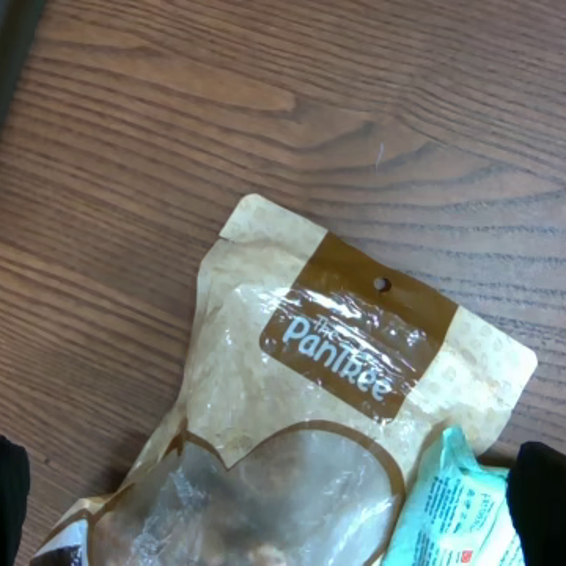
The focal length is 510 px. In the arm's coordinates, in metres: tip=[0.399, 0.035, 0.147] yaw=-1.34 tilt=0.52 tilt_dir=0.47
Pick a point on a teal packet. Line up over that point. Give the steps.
Teal packet: pixel (455, 529)
Where the gripper would land: (299, 374)
Gap right in the image ≈ 0.064 m
Gap up in the image ≈ -0.060 m
Image right, in the arm's axes = (cos(yaw), sin(yaw)) = (cos(-1.34), sin(-1.34)) = (0.229, -0.973)
Image up, in the arm's axes = (-sin(yaw), cos(yaw)) = (0.973, 0.229)
Move = gap right · image right + gap up · image up = 0.064 · (0.229, -0.973) + (-0.060) · (0.973, 0.229) = (-0.044, -0.076) m
Target = tip + move = (0.399, 0.035) + (-0.044, -0.076) = (0.355, -0.041) m
Length of the move = √((-0.044)² + (-0.076)²) = 0.088 m
Lined up to begin with (within 0.02 m)? 0.088 ≥ 0.02, so no
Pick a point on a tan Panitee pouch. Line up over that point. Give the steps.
Tan Panitee pouch: pixel (343, 363)
Where the gripper would land: (299, 374)
Gap right in the image ≈ 0.020 m
Gap up in the image ≈ 0.005 m
Image right, in the arm's axes = (cos(yaw), sin(yaw)) = (cos(-1.34), sin(-1.34)) = (0.229, -0.973)
Image up, in the arm's axes = (-sin(yaw), cos(yaw)) = (0.973, 0.229)
Move = gap right · image right + gap up · image up = 0.020 · (0.229, -0.973) + 0.005 · (0.973, 0.229) = (0.009, -0.018) m
Target = tip + move = (0.399, 0.035) + (0.009, -0.018) = (0.408, 0.017) m
Length of the move = √(0.009² + (-0.018)²) = 0.02012 m
Lined up to begin with (within 0.02 m)? 0.02012 ≥ 0.02, so no
